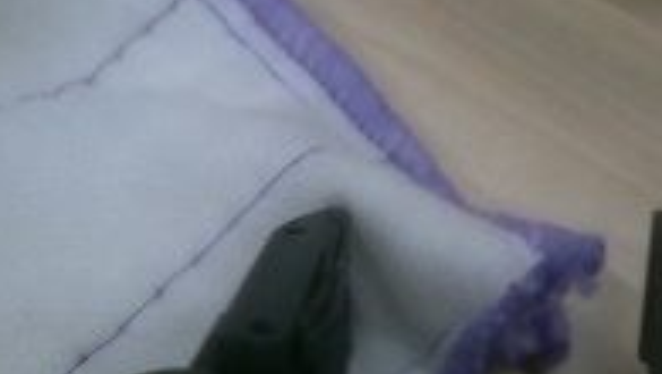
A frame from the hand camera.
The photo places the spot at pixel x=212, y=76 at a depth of 13.2 centimetres.
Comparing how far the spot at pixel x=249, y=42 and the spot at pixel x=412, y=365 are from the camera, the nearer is the spot at pixel x=412, y=365.
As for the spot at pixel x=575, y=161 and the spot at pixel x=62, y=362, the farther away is the spot at pixel x=575, y=161.
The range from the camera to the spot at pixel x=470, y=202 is 12.1 centimetres.
